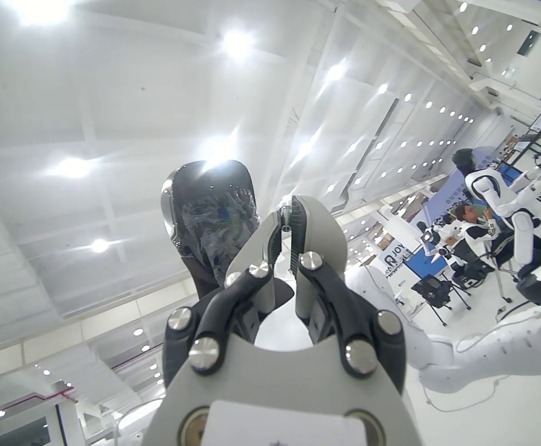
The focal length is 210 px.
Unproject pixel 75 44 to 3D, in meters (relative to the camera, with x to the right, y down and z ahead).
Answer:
(-2.366, -2.142, 2.274)

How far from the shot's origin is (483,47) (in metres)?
4.411

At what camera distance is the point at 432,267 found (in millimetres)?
4132

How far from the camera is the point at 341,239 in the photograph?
0.341 ft

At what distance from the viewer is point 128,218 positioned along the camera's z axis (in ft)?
12.359

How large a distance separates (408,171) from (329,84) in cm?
500.1

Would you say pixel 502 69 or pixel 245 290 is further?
pixel 502 69

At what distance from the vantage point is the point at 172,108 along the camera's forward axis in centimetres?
318.6

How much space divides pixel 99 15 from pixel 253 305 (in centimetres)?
385.3

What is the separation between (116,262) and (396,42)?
7.238m

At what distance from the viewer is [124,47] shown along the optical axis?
251.0 cm

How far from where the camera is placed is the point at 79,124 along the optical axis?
2.779 meters

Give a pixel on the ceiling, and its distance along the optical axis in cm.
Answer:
[123,75], 268.0 cm

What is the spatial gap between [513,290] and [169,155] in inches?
203.95

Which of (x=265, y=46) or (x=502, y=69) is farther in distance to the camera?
(x=502, y=69)

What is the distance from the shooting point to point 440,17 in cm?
377.0

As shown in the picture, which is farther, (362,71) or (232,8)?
(362,71)

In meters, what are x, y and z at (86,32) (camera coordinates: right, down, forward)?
(-2.227, -2.275, 2.251)
